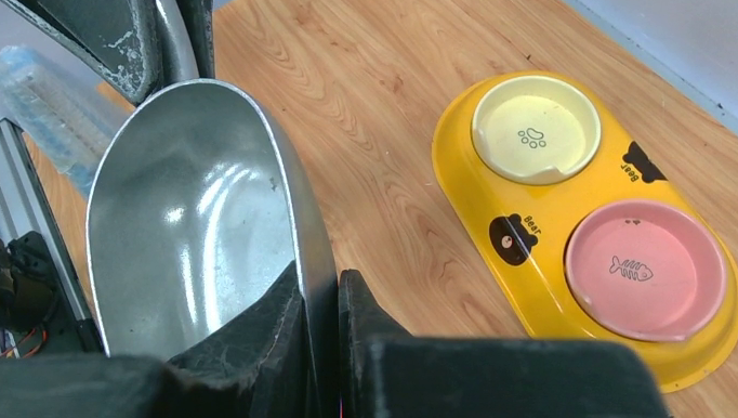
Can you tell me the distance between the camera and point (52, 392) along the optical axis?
31 mm

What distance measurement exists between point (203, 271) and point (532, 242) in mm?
358

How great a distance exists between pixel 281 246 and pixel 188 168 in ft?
0.149

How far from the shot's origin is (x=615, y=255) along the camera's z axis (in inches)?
18.01

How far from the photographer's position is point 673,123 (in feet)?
1.746

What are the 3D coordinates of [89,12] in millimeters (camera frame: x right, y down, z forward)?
(-94, -66, 151)

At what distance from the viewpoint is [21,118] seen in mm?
429

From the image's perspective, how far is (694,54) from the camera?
0.539 meters

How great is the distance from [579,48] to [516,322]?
0.349m

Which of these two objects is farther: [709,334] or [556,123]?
[556,123]

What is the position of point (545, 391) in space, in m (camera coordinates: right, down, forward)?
(0.012, 0.013, 0.032)

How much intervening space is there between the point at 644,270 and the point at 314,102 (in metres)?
0.414

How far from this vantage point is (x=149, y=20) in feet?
0.475

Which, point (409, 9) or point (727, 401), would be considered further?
point (409, 9)

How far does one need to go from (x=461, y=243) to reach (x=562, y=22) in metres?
0.324

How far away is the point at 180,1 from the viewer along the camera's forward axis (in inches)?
6.69

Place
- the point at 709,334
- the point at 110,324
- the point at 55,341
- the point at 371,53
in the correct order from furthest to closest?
the point at 371,53 → the point at 55,341 → the point at 709,334 → the point at 110,324

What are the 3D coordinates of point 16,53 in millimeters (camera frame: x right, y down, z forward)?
(-326, -144, 411)

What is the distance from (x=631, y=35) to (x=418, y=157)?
30.7 cm

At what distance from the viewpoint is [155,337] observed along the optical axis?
0.161m

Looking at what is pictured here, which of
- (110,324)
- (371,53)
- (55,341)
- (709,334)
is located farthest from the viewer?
(371,53)

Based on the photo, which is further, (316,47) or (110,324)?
(316,47)

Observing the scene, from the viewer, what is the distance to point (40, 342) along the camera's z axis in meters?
0.508
